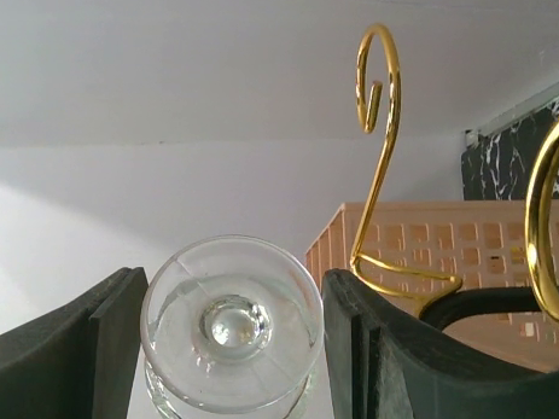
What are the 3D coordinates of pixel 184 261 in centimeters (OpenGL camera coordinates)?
(-2.9, -1.6, -14.5)

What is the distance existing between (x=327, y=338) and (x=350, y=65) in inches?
18.46

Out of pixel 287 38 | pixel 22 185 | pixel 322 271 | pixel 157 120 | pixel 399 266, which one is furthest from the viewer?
pixel 22 185

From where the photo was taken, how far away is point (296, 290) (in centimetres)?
14.6

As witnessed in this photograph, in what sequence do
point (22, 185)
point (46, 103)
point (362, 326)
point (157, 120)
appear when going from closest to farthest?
point (362, 326), point (46, 103), point (157, 120), point (22, 185)

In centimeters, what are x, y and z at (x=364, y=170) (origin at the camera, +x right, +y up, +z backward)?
(14.5, 6.6, -82.9)

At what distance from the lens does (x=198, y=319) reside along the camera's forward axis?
5.59 inches

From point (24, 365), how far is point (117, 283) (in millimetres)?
52

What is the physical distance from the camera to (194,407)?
0.141 metres

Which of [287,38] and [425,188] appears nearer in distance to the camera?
[287,38]

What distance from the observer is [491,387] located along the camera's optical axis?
0.045 metres

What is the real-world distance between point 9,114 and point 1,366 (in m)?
0.719

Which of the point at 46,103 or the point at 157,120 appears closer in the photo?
the point at 46,103

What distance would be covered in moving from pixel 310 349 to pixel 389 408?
68mm

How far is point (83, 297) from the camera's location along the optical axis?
0.109 meters

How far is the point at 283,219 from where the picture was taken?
0.815 meters

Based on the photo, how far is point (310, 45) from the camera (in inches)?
19.76

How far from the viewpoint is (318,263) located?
608 mm

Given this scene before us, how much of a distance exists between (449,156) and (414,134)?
7.7 centimetres

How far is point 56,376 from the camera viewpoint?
0.074 metres

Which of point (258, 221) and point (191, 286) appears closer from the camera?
point (191, 286)

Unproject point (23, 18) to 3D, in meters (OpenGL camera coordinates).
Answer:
(-0.237, 0.176, -0.431)

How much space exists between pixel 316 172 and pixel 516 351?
19.55 inches
